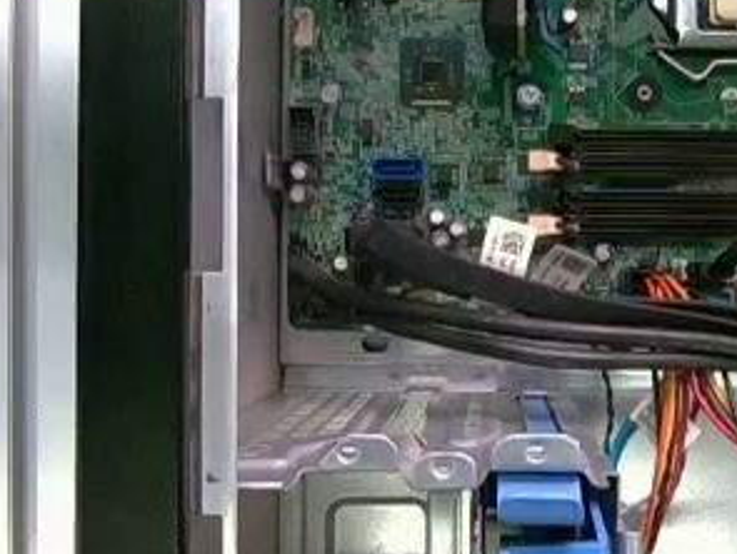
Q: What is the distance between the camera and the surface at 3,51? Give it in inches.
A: The surface at 3,51 sits about 14.5 inches away.
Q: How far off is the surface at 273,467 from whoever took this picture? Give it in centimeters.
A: I'd say 19.9 centimeters.
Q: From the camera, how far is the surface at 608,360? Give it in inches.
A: Somewhere near 10.0 inches.
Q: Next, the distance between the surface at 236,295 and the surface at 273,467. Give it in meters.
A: Around 0.037 meters, point to point.
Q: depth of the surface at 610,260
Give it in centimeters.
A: 31.9 centimeters or so.
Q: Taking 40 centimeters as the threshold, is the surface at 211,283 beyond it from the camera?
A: no
